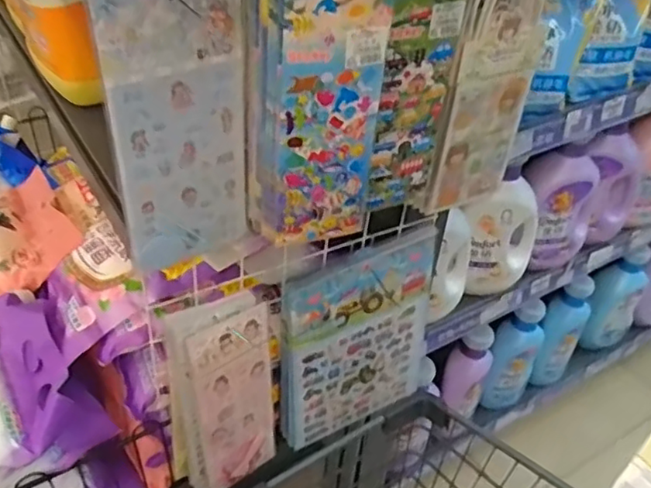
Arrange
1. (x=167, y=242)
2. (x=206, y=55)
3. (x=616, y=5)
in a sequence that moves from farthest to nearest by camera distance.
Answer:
1. (x=616, y=5)
2. (x=167, y=242)
3. (x=206, y=55)

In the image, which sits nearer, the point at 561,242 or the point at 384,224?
the point at 384,224

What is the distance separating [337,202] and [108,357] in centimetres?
35.7

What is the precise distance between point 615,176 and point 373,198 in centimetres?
81.7

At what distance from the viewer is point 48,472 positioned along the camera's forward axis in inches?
27.59

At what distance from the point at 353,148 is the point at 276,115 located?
3.19 inches

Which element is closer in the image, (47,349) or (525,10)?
(525,10)

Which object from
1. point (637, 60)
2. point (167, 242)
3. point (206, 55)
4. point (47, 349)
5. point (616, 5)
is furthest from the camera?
point (637, 60)

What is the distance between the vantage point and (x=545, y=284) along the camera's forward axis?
4.255ft

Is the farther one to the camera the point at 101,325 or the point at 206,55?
the point at 101,325

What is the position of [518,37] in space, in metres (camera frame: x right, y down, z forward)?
(0.188, -0.202, 0.608)

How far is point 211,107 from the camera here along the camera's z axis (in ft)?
1.746

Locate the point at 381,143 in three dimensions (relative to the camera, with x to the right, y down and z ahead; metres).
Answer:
(0.054, -0.098, 0.598)

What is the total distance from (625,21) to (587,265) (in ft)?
1.905

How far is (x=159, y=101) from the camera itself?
1.621 feet

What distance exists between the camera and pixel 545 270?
1.278 metres

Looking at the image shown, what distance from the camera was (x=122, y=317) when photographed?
74.6 centimetres

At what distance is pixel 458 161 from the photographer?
0.679m

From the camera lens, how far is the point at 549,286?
4.292ft

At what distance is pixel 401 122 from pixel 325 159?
0.098 meters

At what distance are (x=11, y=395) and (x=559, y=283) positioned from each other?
107.3 centimetres

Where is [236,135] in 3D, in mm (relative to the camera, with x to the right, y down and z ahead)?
(-83, -102, 563)

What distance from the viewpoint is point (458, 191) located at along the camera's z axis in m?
0.707
